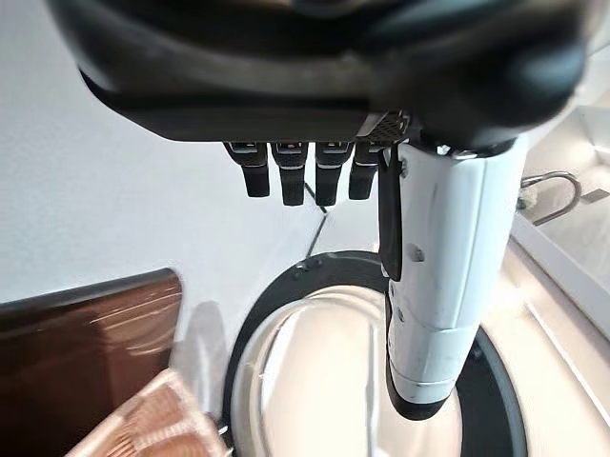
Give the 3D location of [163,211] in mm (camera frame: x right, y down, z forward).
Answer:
(-405, -34, 827)

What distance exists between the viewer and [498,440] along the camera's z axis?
11.70 inches

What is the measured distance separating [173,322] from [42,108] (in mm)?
641

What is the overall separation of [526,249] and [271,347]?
468mm

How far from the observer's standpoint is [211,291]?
852 mm

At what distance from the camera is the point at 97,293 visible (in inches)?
11.88

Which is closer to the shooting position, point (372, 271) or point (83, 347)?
point (83, 347)

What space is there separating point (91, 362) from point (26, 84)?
0.708m

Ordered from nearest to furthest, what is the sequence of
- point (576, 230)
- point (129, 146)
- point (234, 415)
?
1. point (234, 415)
2. point (129, 146)
3. point (576, 230)

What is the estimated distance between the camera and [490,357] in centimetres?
31.0

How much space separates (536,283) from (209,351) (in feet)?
2.350

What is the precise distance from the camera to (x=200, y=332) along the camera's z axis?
77.0 centimetres

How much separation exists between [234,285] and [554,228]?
1.213 m

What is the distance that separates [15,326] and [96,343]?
0.251 ft

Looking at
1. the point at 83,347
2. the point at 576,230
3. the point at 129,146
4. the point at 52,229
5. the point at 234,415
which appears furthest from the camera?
the point at 576,230

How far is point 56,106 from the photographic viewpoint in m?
0.705

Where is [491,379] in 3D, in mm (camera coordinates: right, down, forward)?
(177, 154, 306)

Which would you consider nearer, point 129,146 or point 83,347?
point 83,347

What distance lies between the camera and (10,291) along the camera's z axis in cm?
49.4

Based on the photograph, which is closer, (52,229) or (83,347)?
(83,347)

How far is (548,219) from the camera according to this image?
3.920ft

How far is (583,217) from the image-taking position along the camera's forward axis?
115.7cm

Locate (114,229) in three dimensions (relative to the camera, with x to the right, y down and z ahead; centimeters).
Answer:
(-44.7, 1.2, 69.0)
